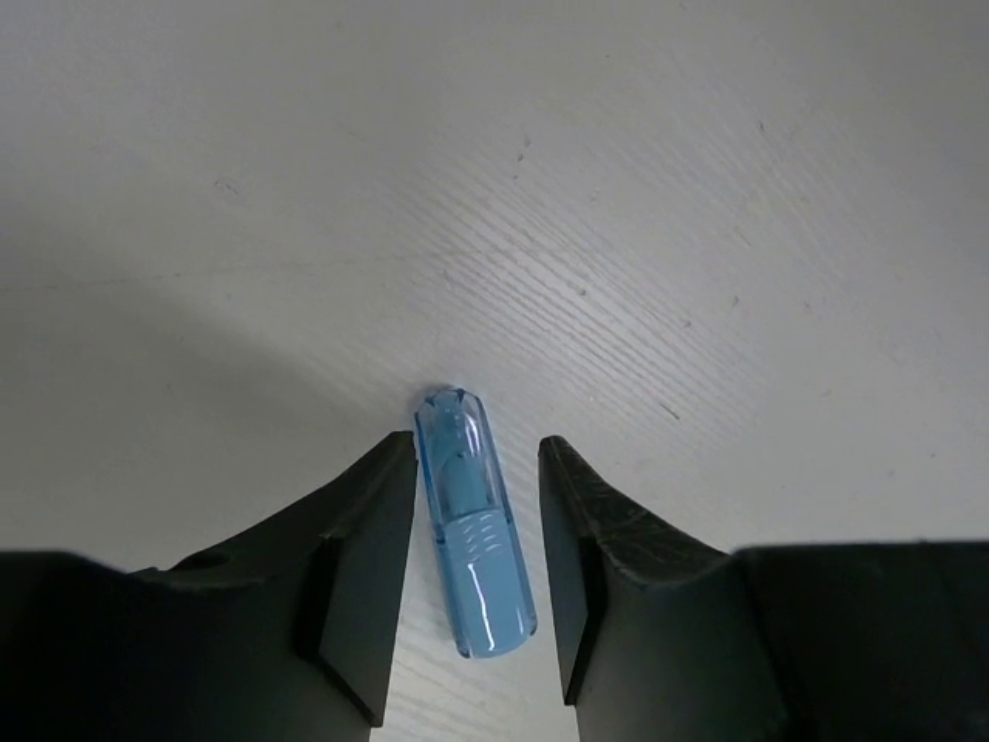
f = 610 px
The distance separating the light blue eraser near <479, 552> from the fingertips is 2 in.
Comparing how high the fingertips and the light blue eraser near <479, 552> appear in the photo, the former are higher.
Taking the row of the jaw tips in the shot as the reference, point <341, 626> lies below it.
